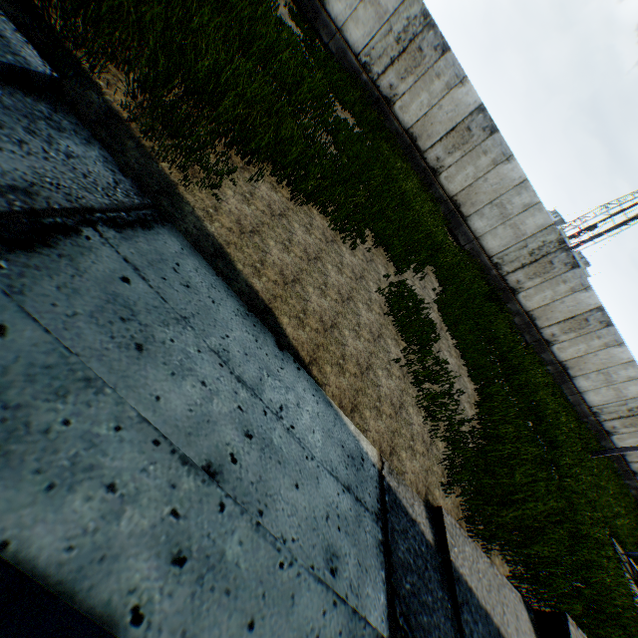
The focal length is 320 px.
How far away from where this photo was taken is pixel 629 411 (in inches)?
696

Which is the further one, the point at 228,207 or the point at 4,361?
the point at 228,207

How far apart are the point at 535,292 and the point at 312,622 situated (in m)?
18.0

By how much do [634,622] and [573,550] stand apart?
298 centimetres

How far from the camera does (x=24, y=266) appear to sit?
2.13 meters

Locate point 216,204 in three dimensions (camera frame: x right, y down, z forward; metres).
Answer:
(-1.50, -1.68, 4.68)

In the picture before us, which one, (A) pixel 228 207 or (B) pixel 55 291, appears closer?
(B) pixel 55 291

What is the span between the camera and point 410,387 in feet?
21.1

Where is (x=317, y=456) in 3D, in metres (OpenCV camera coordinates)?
(-0.02, 1.52, 3.54)

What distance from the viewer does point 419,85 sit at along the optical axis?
13.5 metres

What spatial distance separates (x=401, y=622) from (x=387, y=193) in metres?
9.80

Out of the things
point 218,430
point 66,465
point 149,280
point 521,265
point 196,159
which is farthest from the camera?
point 521,265

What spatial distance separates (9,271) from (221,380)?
169cm

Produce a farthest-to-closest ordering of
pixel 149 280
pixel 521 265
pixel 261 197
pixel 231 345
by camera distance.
1. pixel 521 265
2. pixel 261 197
3. pixel 231 345
4. pixel 149 280

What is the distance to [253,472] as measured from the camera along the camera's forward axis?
2674 millimetres

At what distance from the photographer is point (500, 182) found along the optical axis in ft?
46.9

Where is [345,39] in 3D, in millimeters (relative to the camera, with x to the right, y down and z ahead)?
(1125, -11909, 13586)

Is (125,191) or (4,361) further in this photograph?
(125,191)

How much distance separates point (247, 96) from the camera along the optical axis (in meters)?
6.19

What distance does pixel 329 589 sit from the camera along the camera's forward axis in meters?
2.60

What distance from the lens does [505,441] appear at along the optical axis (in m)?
7.61

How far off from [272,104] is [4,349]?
7.15 m

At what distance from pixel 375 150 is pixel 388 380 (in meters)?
9.70
